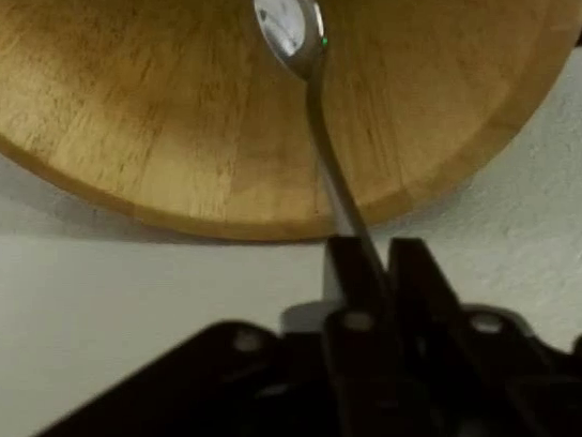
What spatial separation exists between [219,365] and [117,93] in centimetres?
32.4

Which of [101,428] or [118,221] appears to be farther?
[118,221]

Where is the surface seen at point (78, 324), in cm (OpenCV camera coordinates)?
(-11.3, 5.6, 41.2)

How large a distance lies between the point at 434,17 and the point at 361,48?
0.052 metres

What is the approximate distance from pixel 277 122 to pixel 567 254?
0.504ft

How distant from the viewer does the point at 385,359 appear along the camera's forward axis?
4.64 inches

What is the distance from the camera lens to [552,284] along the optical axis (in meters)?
0.349

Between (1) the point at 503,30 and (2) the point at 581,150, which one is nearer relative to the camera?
(1) the point at 503,30

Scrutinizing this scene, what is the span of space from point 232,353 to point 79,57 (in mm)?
330

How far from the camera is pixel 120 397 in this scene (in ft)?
0.346

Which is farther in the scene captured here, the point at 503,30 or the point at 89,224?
the point at 89,224

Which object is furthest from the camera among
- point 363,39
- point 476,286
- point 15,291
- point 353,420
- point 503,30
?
point 15,291

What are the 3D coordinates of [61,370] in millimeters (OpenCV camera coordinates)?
(-117, 77, 393)

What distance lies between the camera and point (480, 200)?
0.392m

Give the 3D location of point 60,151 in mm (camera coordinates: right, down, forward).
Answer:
(-120, -35, 398)

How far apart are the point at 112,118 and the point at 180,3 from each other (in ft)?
0.258

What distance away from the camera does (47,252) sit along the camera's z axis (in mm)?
458

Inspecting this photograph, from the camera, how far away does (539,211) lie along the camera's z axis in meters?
0.377

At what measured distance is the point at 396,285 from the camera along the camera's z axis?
0.158 m

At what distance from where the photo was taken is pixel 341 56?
407mm

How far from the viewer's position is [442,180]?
0.345 m

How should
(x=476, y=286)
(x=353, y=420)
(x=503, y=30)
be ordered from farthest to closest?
(x=476, y=286)
(x=503, y=30)
(x=353, y=420)

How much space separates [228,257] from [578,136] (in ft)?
0.611
